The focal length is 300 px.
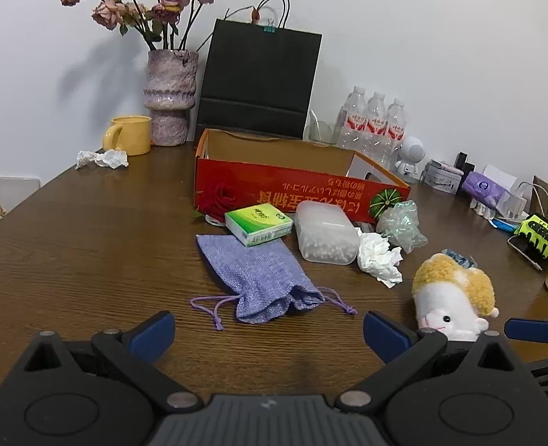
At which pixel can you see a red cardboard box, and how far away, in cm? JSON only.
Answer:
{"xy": [287, 185], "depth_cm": 40.1}

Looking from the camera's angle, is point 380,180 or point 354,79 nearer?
point 380,180

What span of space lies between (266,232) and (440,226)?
39.2 centimetres

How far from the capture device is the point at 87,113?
708 millimetres

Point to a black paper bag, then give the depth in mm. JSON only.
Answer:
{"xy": [259, 82], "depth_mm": 631}

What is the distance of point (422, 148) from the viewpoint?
768 millimetres

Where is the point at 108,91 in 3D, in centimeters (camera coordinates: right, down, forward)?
(-46.9, -38.1, 69.0)

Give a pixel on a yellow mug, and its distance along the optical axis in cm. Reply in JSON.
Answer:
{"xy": [131, 135], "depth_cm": 55.8}

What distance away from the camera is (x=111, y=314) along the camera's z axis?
0.206m

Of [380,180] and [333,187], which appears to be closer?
[333,187]

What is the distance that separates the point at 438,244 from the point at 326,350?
333 mm

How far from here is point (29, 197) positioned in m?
0.349

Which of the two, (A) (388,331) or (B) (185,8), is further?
(B) (185,8)

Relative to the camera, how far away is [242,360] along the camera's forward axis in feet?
0.640

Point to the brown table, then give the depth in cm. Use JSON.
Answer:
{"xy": [73, 252], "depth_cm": 26.3}

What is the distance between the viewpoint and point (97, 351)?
7.4 centimetres

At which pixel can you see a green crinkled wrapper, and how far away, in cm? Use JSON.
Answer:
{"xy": [402, 223], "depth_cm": 37.5}

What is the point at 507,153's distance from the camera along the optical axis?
2.790 ft

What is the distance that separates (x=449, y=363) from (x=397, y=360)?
0.85 inches

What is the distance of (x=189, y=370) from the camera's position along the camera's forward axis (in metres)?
0.179

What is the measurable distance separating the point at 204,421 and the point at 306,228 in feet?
0.904

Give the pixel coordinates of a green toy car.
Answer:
[539, 236]

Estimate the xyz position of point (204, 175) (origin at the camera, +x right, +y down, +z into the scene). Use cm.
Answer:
(-9.1, -6.2, 37.5)
